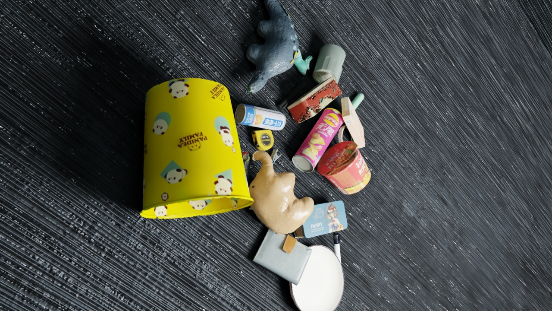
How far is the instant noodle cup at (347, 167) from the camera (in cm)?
117.8
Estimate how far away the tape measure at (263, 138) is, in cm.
107.2
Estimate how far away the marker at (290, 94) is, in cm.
117.2
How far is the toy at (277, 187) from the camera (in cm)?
100.1
